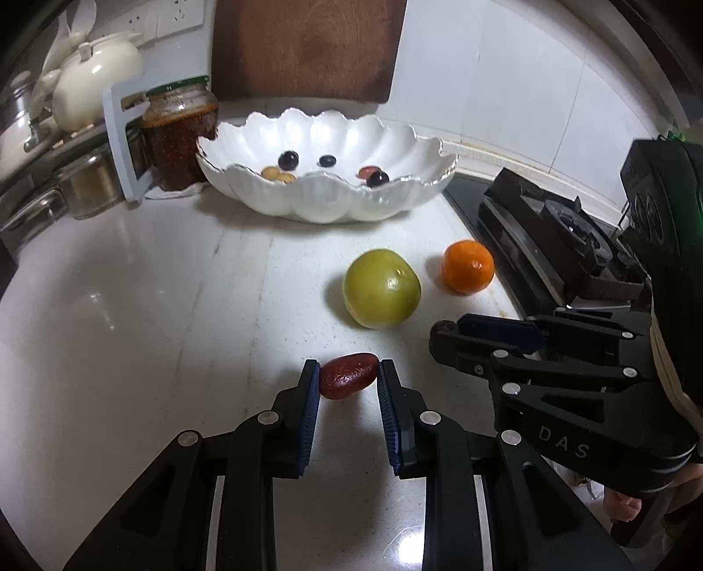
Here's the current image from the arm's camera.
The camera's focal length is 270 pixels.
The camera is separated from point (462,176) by 0.374 meters.
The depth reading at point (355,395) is 0.144 meters.
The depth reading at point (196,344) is 0.152 meters.
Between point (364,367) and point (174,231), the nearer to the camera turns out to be point (364,367).
